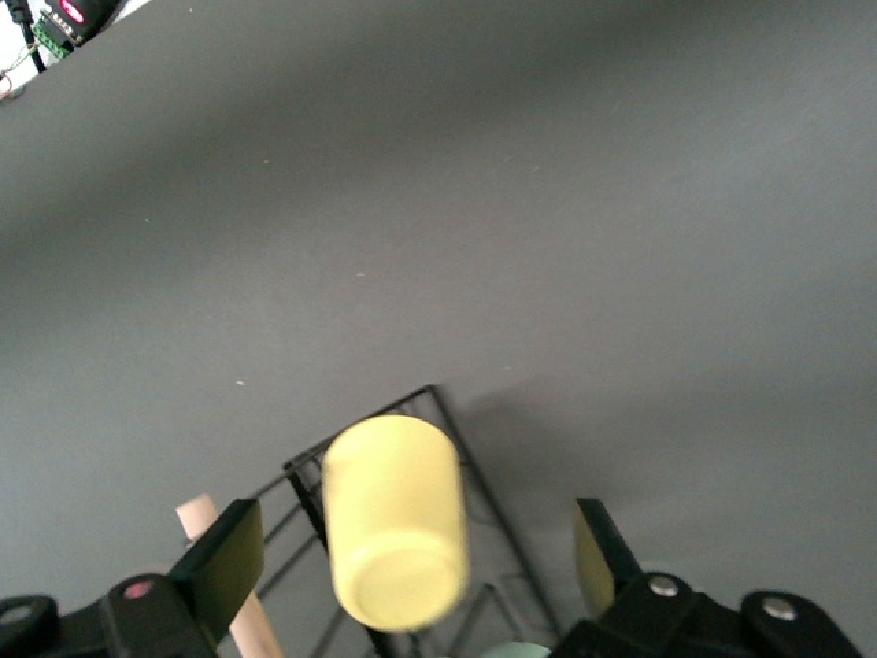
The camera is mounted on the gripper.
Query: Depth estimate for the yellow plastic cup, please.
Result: The depth is 9.6 inches.
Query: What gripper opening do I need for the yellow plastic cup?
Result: 2.5 inches wide.
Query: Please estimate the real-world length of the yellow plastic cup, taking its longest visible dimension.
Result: Approximately 3.8 inches.
